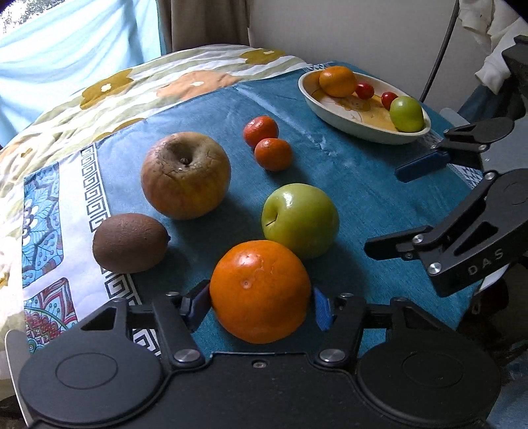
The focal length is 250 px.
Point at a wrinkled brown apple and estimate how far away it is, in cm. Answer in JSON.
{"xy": [185, 175], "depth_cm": 16.3}
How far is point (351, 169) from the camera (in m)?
0.24
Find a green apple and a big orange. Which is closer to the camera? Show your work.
Green apple: at (300, 219), depth: about 15.5 cm
Big orange: at (260, 290), depth: about 11.8 cm
Comparison: 11.8 < 15.5
Answer: big orange
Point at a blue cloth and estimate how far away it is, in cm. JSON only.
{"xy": [356, 185], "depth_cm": 23.3}
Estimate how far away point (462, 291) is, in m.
0.16
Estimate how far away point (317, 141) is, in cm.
26.9
